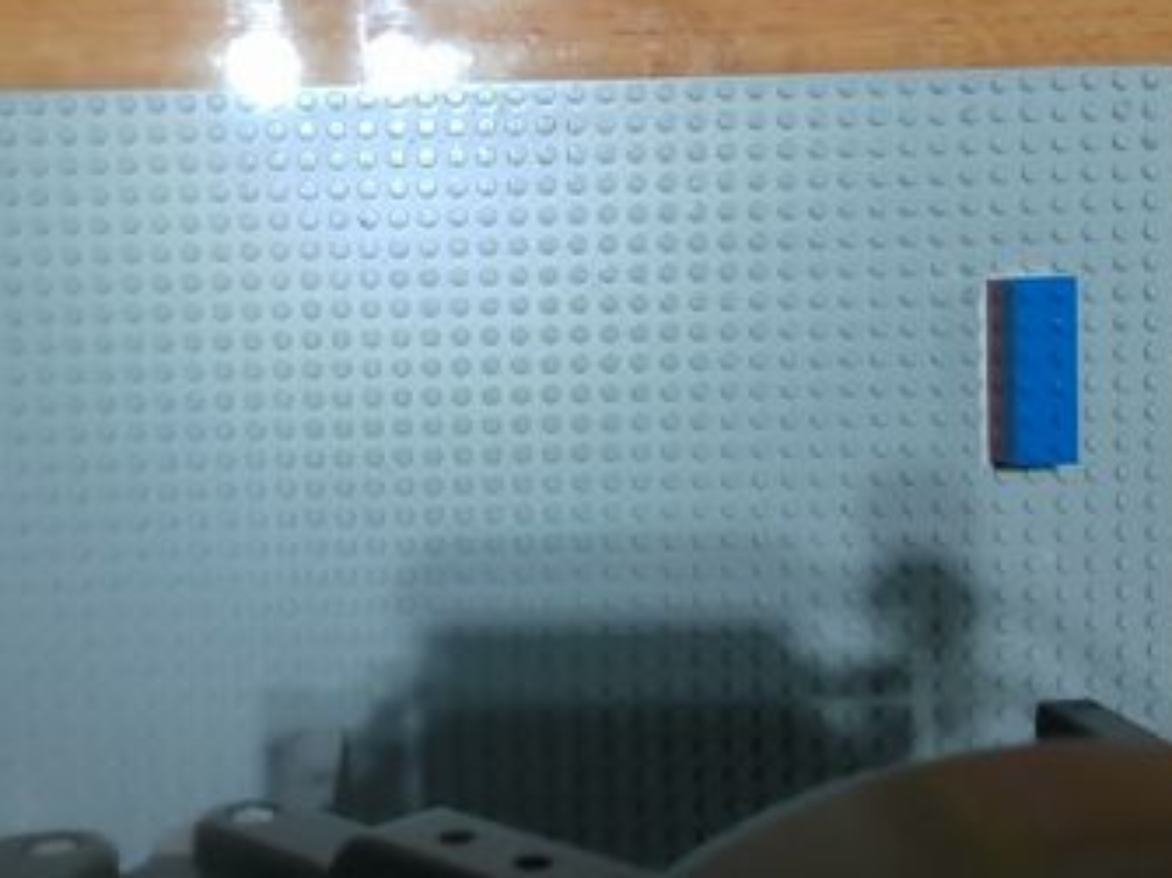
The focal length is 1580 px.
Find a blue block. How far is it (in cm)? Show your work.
Location: (1033, 302)
Opposite edges: (1031, 277), (1036, 466)
Size in pixels = √((1036 − 1031)² + (466 − 277)²) = 189 px
True size ≈ 4.8 cm
Depth = focal length × true size / size in pixels = 1580 × 4.8 / 189 = 40.1 cm
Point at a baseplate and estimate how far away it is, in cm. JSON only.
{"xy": [404, 418], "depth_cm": 42.4}
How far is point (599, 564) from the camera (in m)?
0.42
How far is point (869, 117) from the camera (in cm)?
42.1
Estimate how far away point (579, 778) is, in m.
0.42
